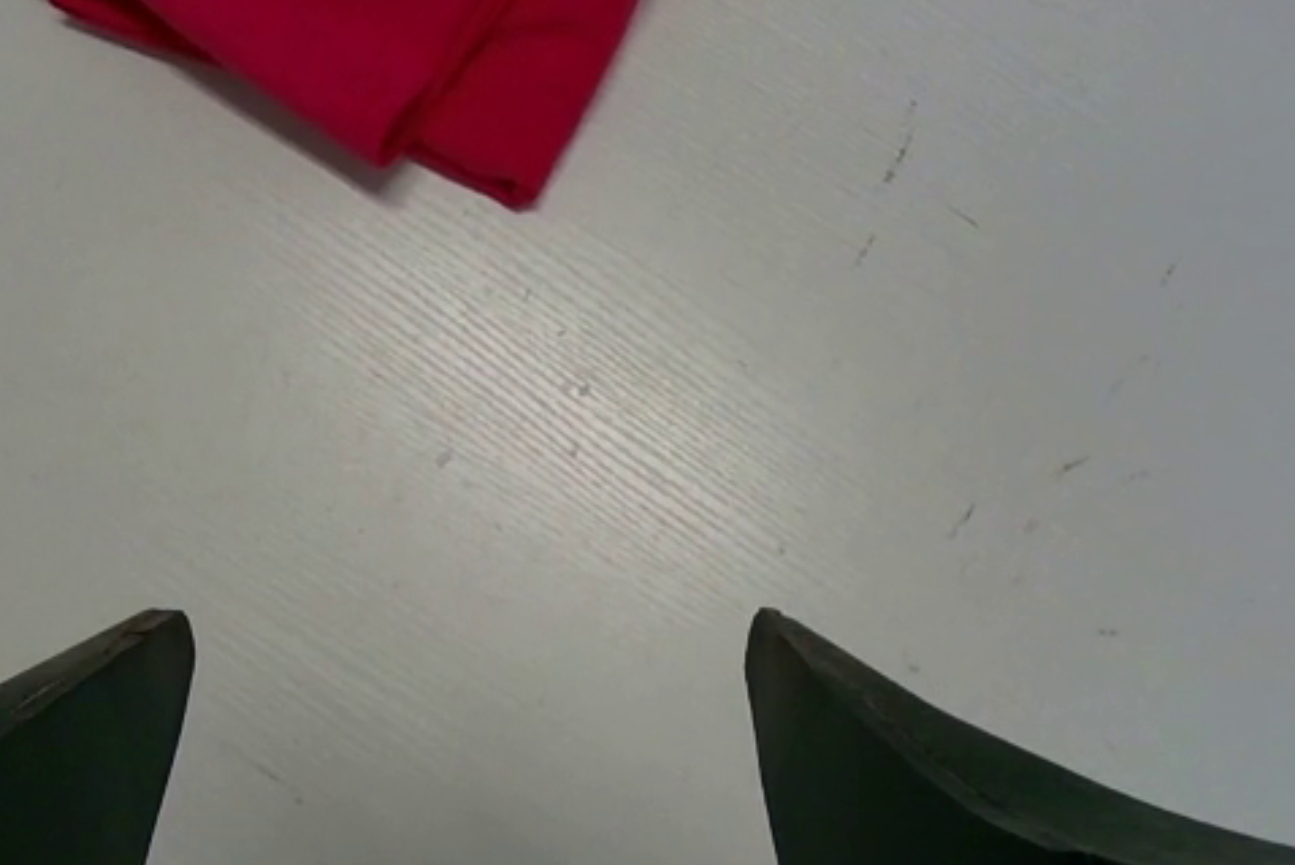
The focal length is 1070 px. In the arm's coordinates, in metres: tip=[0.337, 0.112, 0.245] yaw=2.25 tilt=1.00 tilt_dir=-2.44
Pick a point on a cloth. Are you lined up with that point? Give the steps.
Cloth: pixel (434, 6)
Going straight down, the gripper lands at: (514, 644)
Error right in the picture: about -0.028 m
Error up in the picture: about 0.222 m
Picture right, in the arm's axes = (cos(yaw), sin(yaw)) = (cos(2.25), sin(2.25)) = (-0.628, 0.778)
Picture up, in the arm's axes = (-sin(yaw), cos(yaw)) = (-0.778, -0.628)
Move = error right * picture right + error up * picture up = -0.028 * (-0.628, 0.778) + 0.222 * (-0.778, -0.628) = (-0.155, -0.161) m
New position = tip + move = (0.337, 0.112) + (-0.155, -0.161) = (0.182, -0.049) m
Distance to move = sqrt((-0.155)^2 + (-0.161)^2) = 0.223 m
Lined up (within 0.02 m)? 0.223 >= 0.02, so no
